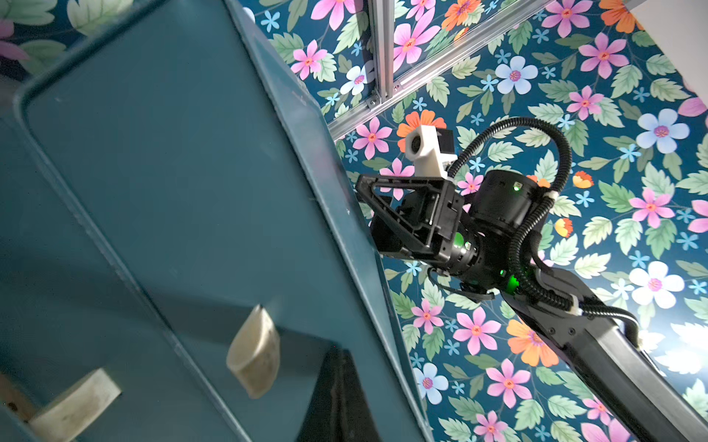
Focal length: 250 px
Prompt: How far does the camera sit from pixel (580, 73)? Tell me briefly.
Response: Its depth is about 56.4 cm.

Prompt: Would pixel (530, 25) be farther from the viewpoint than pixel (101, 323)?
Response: yes

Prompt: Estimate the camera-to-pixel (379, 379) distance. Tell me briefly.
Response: Its depth is about 7.6 cm.

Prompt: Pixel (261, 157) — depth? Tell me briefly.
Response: Looks like 8.1 cm.

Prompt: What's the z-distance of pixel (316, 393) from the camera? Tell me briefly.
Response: It's about 7.1 cm away.

